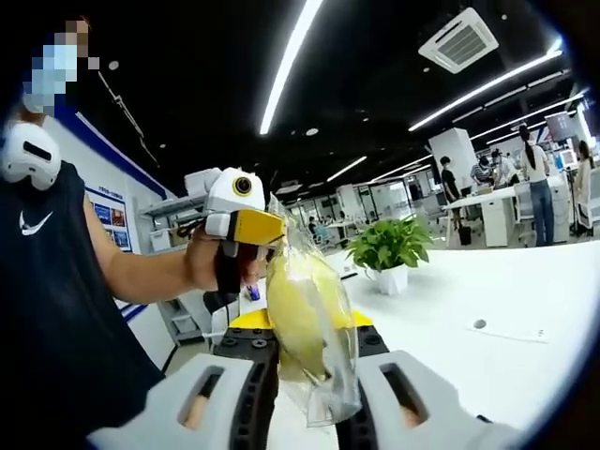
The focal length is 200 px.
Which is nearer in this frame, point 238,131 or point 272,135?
point 238,131

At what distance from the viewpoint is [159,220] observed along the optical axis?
8.676 feet

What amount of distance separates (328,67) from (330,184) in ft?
14.180

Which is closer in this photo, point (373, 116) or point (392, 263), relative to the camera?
point (392, 263)

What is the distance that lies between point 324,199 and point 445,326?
18.845ft

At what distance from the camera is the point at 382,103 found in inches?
103.24

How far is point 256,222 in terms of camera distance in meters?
0.143

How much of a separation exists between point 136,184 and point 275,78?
227.9 cm

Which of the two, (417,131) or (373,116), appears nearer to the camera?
(373,116)

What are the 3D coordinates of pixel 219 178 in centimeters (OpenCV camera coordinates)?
(-10.5, -5.5, 23.6)

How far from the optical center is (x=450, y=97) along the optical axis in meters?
2.284

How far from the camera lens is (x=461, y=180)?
3.566 meters

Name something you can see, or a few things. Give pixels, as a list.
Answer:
- white table [524, 309]

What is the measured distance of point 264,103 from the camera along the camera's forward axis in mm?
2241

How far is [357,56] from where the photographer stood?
5.161ft

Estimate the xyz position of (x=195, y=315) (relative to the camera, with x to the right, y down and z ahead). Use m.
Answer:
(-0.756, 0.672, 1.151)

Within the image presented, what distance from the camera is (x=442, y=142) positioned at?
381.7 centimetres

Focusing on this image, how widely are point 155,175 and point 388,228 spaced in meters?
3.575
